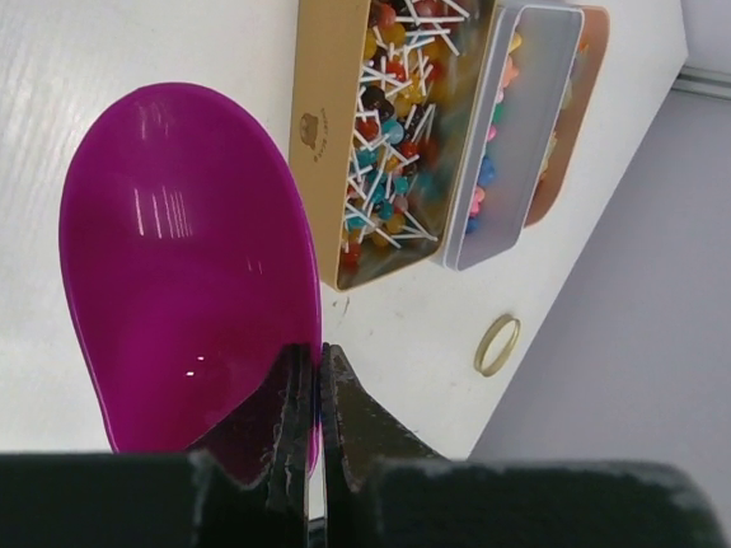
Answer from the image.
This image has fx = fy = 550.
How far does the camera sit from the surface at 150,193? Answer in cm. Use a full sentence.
The camera is separated from the surface at 150,193 by 14.5 centimeters.

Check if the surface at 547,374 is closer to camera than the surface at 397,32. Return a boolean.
false

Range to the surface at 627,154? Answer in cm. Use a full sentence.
As far as I can tell, the surface at 627,154 is 79.8 centimeters from the camera.

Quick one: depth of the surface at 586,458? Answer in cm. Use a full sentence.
Seen from the camera, the surface at 586,458 lies at a depth of 80.8 centimeters.

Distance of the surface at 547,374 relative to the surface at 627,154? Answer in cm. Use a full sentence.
The estimated distance from the surface at 547,374 to the surface at 627,154 is 33.6 centimeters.

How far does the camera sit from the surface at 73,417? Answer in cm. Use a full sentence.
The camera's distance to the surface at 73,417 comes out to 29.4 centimeters.

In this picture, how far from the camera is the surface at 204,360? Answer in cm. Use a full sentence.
The surface at 204,360 is at a depth of 15.4 centimeters.

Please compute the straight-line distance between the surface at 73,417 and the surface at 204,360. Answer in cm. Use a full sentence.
The straight-line distance between the surface at 73,417 and the surface at 204,360 is 19.1 centimeters.

